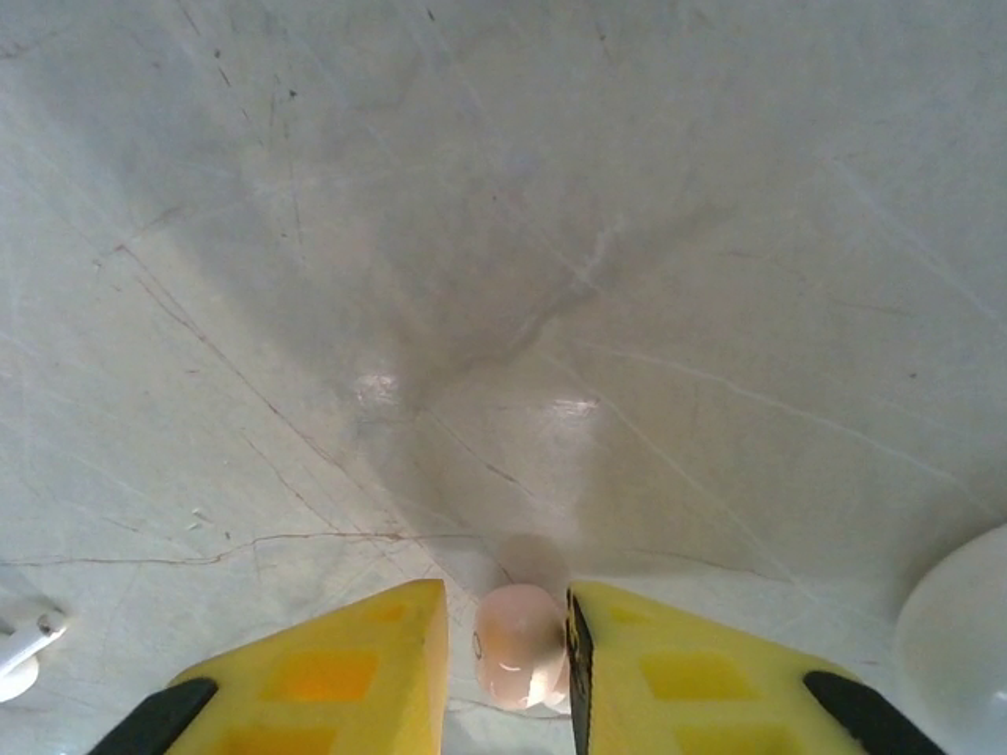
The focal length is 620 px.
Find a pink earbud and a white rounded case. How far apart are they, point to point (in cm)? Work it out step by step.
Pink earbud: at (520, 642), depth ≈ 9.2 cm
White rounded case: at (962, 631), depth ≈ 7.7 cm
Offset across the image ≈ 5.5 cm
Depth offset = 9.2 − 7.7 = 1.5 cm
Straight-line distance = √(offset across the image² + depth offset²) = √(5.5² + 1.5²) = 5.7 cm
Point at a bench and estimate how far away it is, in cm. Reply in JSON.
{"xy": [504, 238], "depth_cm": 7.3}
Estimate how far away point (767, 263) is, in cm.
7.0
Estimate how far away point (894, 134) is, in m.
0.061
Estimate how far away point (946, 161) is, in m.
0.062
